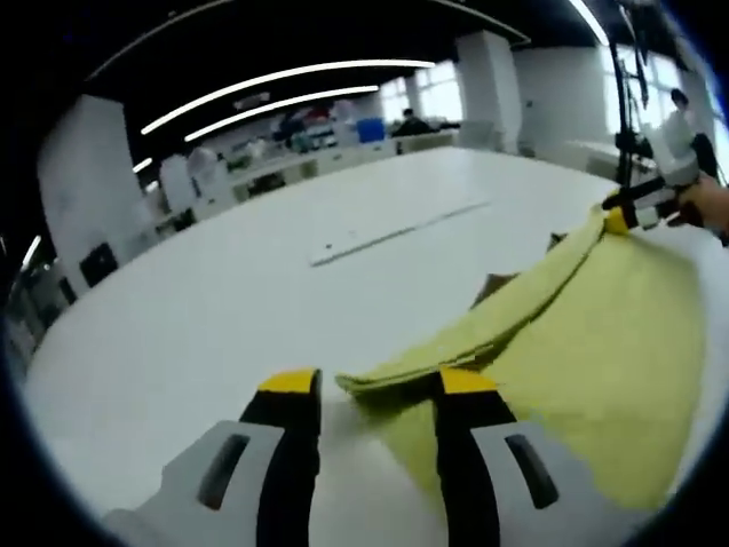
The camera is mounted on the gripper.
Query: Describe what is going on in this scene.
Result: A gripper with two fingers is at the edge of a yellow-green cloth lying on a white table, while a second gripper by a person's hand holds the cloth at the far right. Behind the table is a large room with cluttered desks, windows and long ceiling lights.
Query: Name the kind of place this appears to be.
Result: A large indoor office or lab
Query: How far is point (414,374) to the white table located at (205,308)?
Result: Between point (414,374) and the white table located at (205,308), the distance is 23.6 cm.
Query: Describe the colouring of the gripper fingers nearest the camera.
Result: The fingers are black with yellow tips, set against grey or white parts.
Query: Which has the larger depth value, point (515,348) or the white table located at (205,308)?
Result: Comparing the white table located at (205,308) and point (515,348), the more distant object is the white table located at (205,308).
